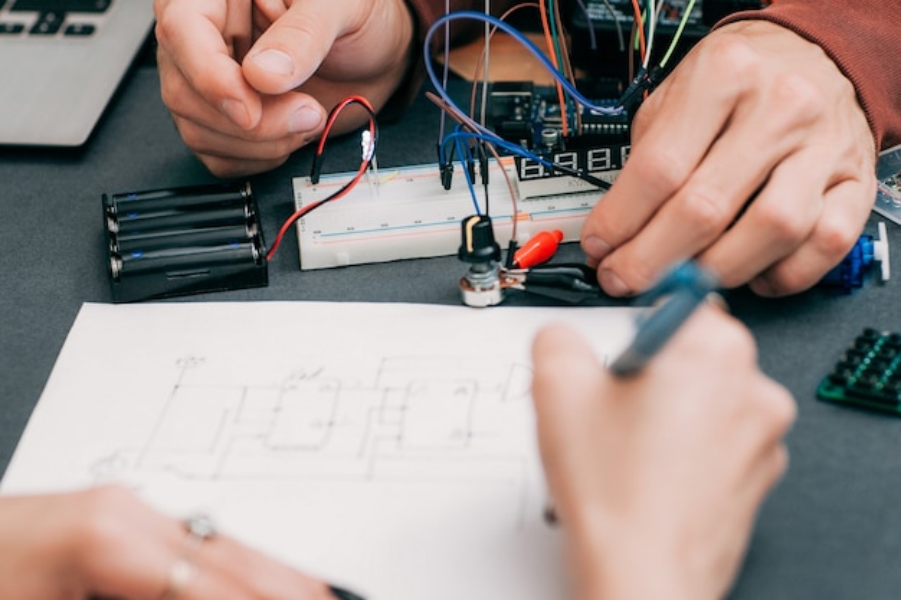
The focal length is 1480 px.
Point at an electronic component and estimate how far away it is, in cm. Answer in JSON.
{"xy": [428, 212], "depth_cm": 56.9}
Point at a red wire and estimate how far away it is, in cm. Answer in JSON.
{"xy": [320, 153], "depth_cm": 58.5}
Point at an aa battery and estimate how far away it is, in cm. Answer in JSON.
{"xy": [183, 259], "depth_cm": 54.8}
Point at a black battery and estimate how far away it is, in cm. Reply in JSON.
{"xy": [183, 241], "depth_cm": 55.4}
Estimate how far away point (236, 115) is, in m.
0.568
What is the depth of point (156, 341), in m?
0.528
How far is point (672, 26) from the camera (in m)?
0.639
